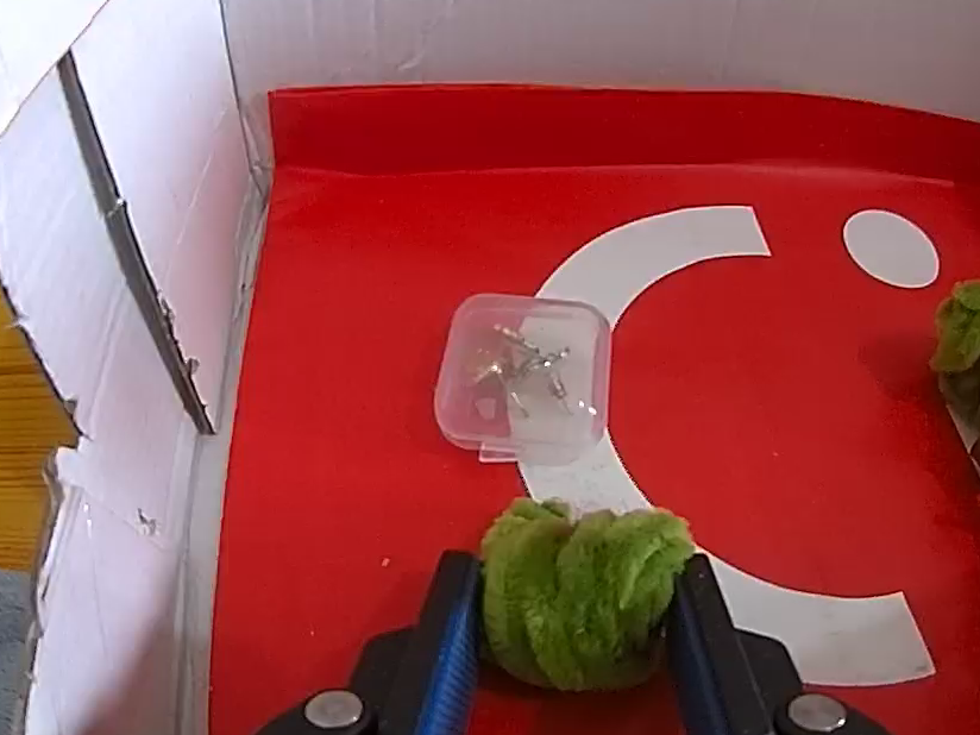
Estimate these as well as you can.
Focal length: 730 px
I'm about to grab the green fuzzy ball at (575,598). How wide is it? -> Close to 1.1 inches.
